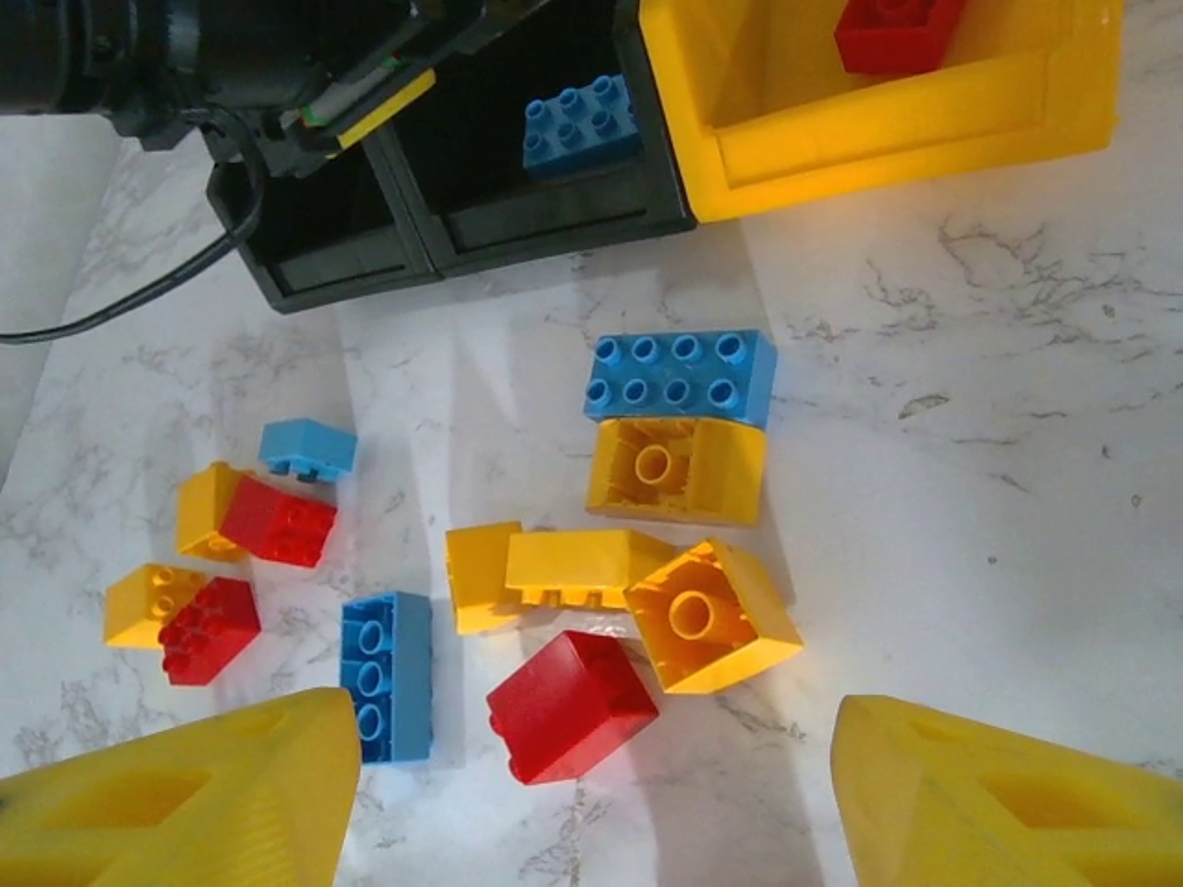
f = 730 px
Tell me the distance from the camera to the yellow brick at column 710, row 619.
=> Close to 19.6 cm.
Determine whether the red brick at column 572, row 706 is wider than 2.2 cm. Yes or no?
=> Yes
